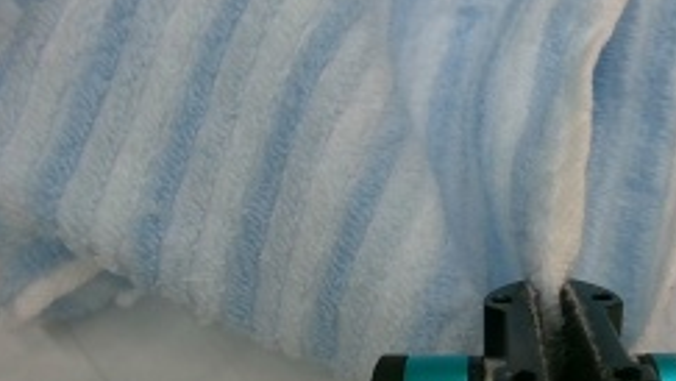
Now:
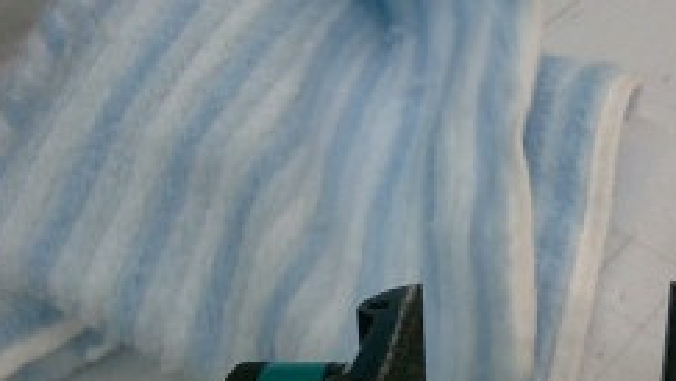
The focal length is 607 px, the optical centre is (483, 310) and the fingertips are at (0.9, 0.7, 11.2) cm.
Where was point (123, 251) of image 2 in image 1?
[139, 181]
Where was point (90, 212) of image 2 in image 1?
[101, 132]
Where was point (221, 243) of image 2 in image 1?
[252, 171]
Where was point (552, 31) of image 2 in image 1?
out of view
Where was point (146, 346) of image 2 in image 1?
[175, 298]
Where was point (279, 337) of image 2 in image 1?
[346, 303]
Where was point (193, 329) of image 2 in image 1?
[225, 282]
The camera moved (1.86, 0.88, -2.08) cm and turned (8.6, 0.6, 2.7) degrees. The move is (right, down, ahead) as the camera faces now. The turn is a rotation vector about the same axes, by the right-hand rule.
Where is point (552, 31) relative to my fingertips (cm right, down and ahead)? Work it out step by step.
In image 1: out of view, so can't triangulate
Depth by eye: about 24.1 cm
Right of the camera = (x - centre x) * depth / focal length = (552 - 483) * 24.1 / 607 = 2.7 cm
Down from the camera = (y - centre y) * depth / focal length = (31 - 310) * 24.1 / 607 = -11.1 cm
From the fingertips = (right, down, depth) - fingertips = (2.7, -11.1, 24.1) - (0.9, 0.7, 11.2) = (1.8, -11.8, 12.9) cm
Between the fingers? no
